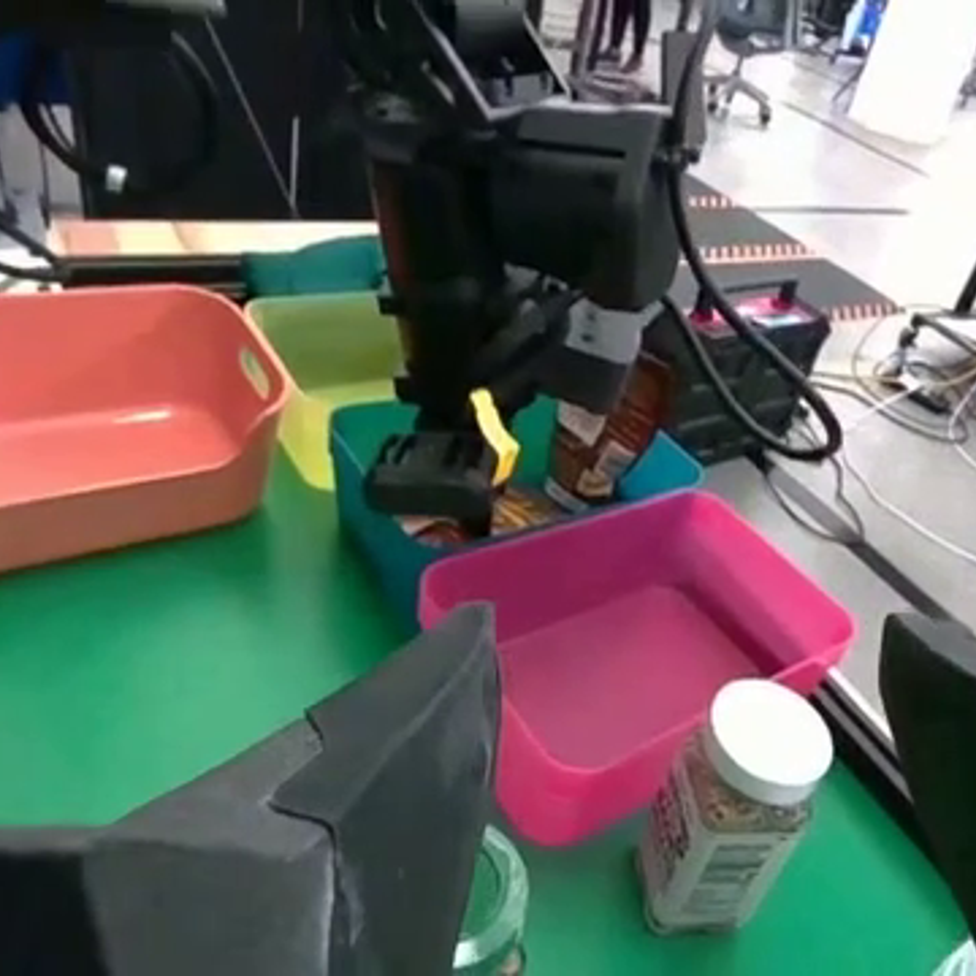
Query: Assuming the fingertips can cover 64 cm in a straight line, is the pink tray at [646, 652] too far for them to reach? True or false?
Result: false
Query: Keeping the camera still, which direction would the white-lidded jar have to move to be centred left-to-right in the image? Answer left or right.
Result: left
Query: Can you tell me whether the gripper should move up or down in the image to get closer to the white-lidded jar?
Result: down
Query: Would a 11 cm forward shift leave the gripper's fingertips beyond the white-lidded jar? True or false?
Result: false
